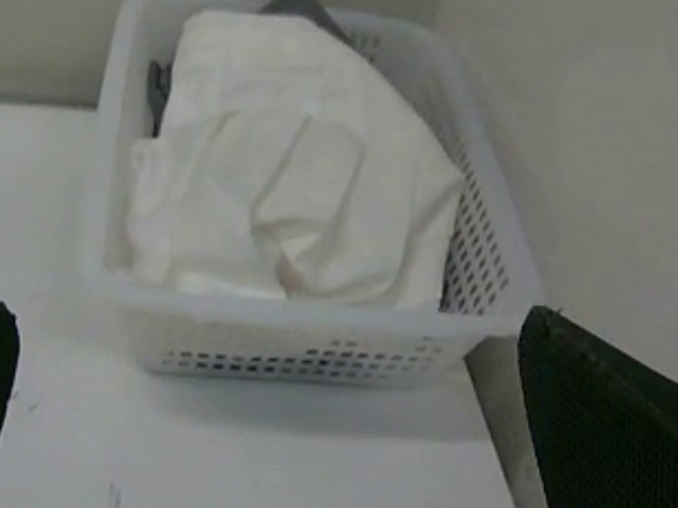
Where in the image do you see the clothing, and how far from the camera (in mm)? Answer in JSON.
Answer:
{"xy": [291, 168], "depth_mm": 556}

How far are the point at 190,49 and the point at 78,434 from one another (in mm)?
309

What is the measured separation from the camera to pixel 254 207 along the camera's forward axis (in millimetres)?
507

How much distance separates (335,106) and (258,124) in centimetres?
7.4

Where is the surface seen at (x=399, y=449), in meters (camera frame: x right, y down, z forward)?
(0.036, 0.118, 0.532)

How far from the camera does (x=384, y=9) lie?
2.397ft

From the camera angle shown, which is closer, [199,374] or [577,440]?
[577,440]

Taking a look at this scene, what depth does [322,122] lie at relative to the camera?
1.952ft

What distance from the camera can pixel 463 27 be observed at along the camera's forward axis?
2.260ft

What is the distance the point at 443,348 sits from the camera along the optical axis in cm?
51.0

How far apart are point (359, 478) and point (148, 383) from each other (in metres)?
0.14

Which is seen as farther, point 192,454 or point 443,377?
point 443,377

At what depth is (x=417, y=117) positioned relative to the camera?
624 mm

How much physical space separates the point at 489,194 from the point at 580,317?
0.355ft

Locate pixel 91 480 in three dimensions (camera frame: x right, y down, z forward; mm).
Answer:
(-135, 123, 469)

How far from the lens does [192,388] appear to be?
529mm

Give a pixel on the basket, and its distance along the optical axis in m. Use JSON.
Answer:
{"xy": [302, 348], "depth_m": 0.505}

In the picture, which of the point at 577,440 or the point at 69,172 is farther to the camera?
the point at 69,172

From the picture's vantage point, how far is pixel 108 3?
679mm
